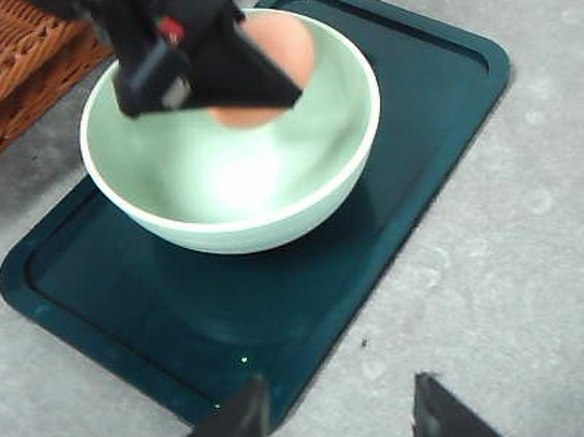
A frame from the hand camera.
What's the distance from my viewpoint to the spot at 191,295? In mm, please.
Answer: 319 mm
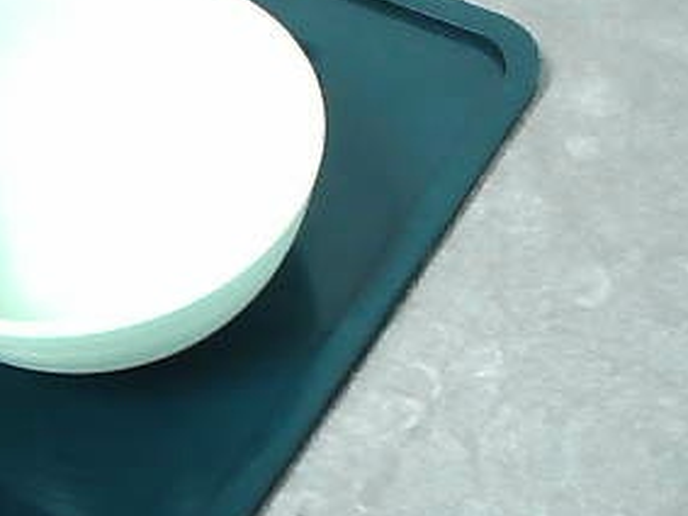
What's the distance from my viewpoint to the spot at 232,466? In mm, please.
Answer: 303 mm
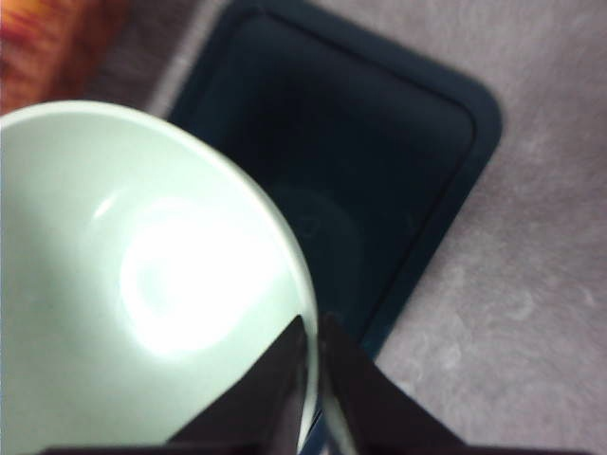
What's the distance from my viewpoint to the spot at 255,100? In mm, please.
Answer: 225 mm
